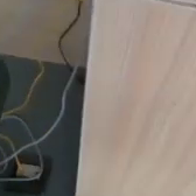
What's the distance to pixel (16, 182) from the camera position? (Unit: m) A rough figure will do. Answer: 1.15 m
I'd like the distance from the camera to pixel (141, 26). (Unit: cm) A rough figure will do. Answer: 38 cm
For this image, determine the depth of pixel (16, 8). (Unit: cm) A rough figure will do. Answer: 115 cm
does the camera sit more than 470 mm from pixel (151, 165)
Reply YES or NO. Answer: YES
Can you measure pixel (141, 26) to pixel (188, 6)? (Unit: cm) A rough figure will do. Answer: 5 cm
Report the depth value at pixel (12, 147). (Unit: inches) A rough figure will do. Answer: 47 in
